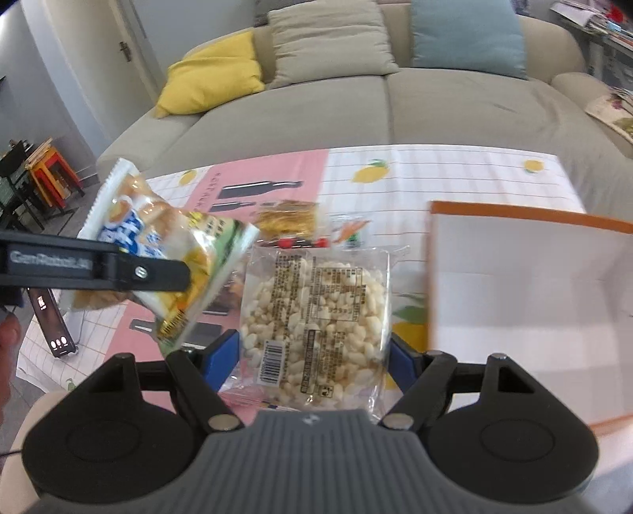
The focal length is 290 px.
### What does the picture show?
A gripper with black jaws is over a table holding packaged food and an open box, with a sofa and cushions behind it.

### Find the distance between the open orange box at (526, 285) and the camera.
About 0.299 metres.

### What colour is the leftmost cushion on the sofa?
Yellow

### Depth of the point at (286, 218) from the viewer?
About 0.412 metres.

### What's the camera's distance to the point at (156, 150)?
About 0.854 metres.

### The point at (383, 230) or the beige sofa at (356, 110): which one is farther away from the camera?
The beige sofa at (356, 110).

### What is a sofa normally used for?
It is used for sitting or lounging on.

